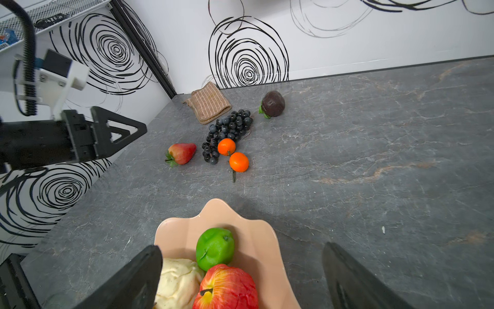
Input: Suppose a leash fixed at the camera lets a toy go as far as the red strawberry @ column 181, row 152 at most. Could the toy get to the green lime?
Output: yes
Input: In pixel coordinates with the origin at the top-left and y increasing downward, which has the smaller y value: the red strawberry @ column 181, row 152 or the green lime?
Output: the red strawberry
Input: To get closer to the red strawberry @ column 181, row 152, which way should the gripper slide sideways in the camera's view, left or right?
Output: left
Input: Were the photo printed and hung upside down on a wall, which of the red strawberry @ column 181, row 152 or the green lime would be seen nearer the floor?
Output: the red strawberry
